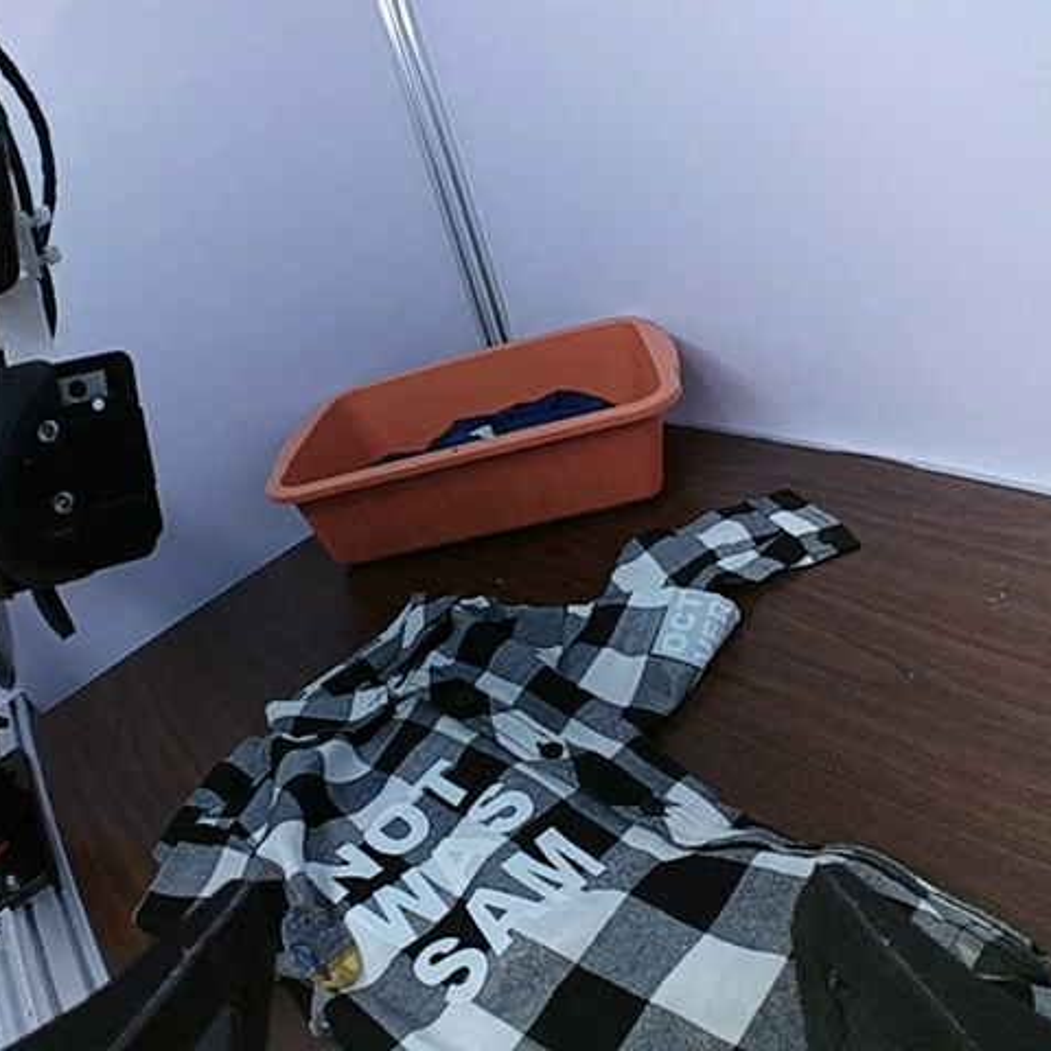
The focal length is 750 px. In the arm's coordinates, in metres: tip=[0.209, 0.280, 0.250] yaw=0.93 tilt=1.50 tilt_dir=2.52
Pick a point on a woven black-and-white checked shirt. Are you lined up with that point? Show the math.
Woven black-and-white checked shirt: pixel (463, 798)
Spot straight below the gripper: below the image
Offset right in the image ≈ -0.092 m
Offset up in the image ≈ 0.206 m
Image right, in the arm's axes = (cos(yaw), sin(yaw)) = (cos(0.93), sin(0.93)) = (0.598, 0.802)
Image up, in the arm's axes = (-sin(yaw), cos(yaw)) = (-0.802, 0.598)
Move = offset right × image right + offset up × image up = -0.092 × (0.598, 0.802) + 0.206 × (-0.802, 0.598) = (-0.220, 0.049) m
New position = tip + move = (0.209, 0.280) + (-0.220, 0.049) = (-0.011, 0.329) m
Length of the move = √((-0.220)² + 0.049²) = 0.225 m
Lined up (within 0.02 m)? 0.225 ≥ 0.02, so no
